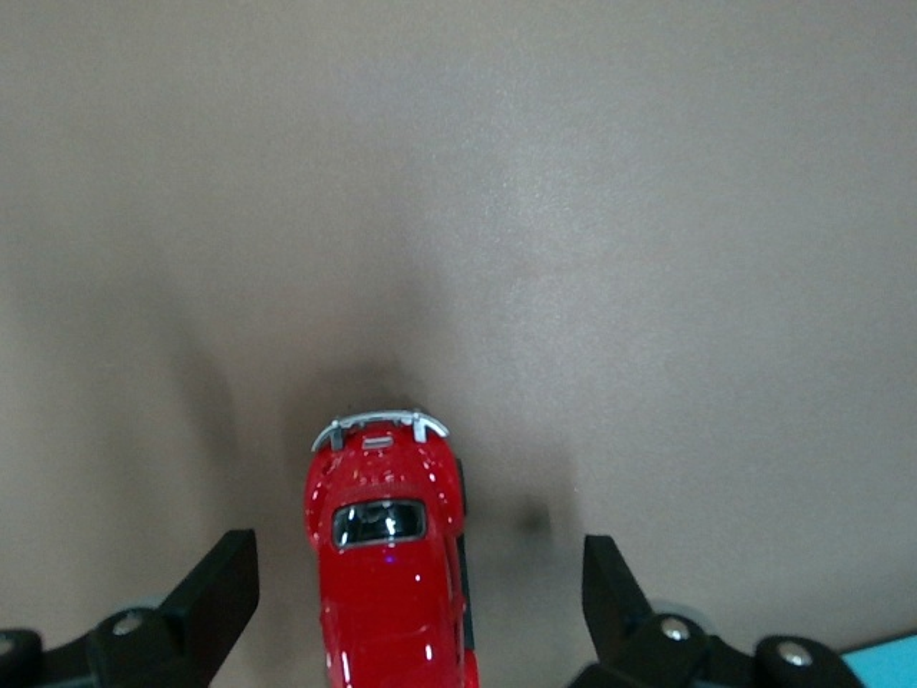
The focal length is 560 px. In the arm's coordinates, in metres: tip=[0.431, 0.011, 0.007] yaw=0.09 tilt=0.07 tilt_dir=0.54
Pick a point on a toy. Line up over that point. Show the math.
Toy: pixel (383, 500)
Going straight down, the gripper lands at: (425, 548)
Error right in the image ≈ -0.011 m
Error up in the image ≈ 0.021 m
Image right, in the arm's axes = (cos(yaw), sin(yaw)) = (cos(0.09), sin(0.09)) = (0.996, 0.090)
Image up, in the arm's axes = (-sin(yaw), cos(yaw)) = (-0.090, 0.996)
Move = error right × image right + error up × image up = -0.011 × (0.996, 0.090) + 0.021 × (-0.090, 0.996) = (-0.013, 0.020) m
Goal = tip + move = (0.431, 0.011) + (-0.013, 0.020) = (0.418, 0.031) m
Distance to move = √((-0.013)² + 0.020²) = 0.024 m
Lined up before moving (within 0.02 m)? 0.024 ≥ 0.02, so no
